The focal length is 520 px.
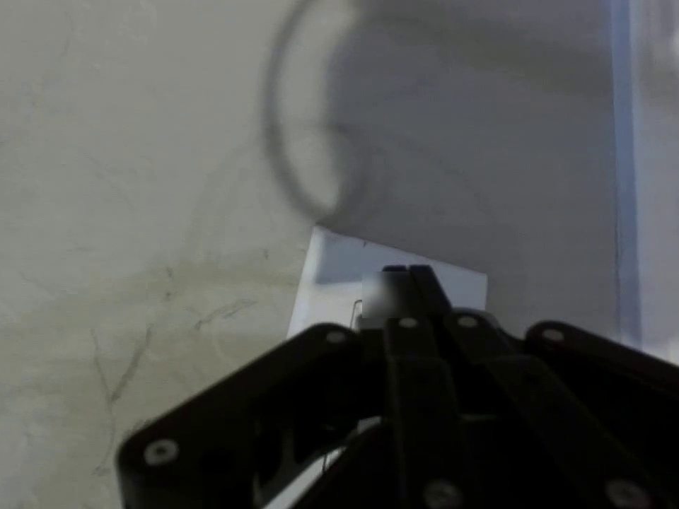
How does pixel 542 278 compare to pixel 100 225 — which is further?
pixel 542 278

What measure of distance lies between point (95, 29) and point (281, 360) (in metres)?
0.191

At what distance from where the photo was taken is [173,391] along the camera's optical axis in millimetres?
183

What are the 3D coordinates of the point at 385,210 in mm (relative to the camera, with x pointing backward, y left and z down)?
(-231, -20, -20)

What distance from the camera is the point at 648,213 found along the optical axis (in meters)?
0.272

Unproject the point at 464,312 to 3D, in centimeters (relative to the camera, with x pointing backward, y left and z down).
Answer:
(-13.3, -3.2, 1.5)

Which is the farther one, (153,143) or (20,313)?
(153,143)

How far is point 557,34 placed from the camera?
0.299 m

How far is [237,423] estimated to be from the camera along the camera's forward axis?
9.2 centimetres

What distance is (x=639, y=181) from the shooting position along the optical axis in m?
0.278

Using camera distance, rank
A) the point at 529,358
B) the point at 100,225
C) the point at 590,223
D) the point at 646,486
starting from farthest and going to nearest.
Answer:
the point at 590,223 → the point at 100,225 → the point at 529,358 → the point at 646,486

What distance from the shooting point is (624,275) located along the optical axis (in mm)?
254

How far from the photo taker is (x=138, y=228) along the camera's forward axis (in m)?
0.200

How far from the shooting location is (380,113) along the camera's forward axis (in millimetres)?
248

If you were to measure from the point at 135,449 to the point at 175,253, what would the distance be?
125 millimetres

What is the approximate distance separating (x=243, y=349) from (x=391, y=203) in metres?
0.092

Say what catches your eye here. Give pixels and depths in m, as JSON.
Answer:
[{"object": "white switch plate", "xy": [329, 282], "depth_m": 0.212}]

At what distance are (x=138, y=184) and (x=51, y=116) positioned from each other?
45 mm
